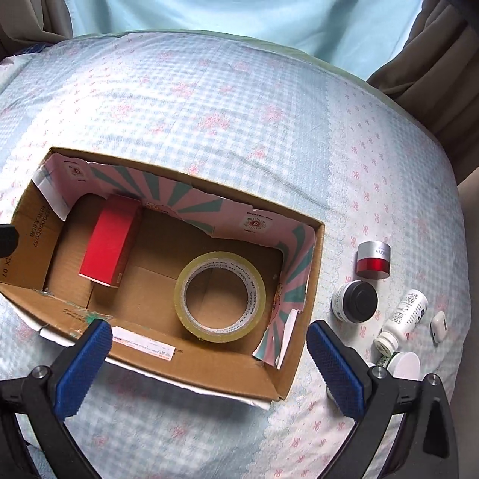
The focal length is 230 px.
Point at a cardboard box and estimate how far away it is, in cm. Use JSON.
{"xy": [38, 277], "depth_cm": 23.9}
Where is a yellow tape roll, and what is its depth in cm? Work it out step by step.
Location: (231, 262)
Edge pixels: (174, 297), (265, 297)
Apparent size = 265 - 174 = 91 px
True size: about 9.4 cm
Distance = focal length * true size / apparent size = 230 * 9.4 / 91 = 23.8 cm
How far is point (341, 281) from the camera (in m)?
0.28
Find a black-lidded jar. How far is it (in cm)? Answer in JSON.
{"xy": [354, 302], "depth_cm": 23.3}
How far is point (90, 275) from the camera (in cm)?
22.9
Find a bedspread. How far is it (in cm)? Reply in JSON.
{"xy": [285, 129], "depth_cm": 32.7}
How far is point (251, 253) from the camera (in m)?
0.28
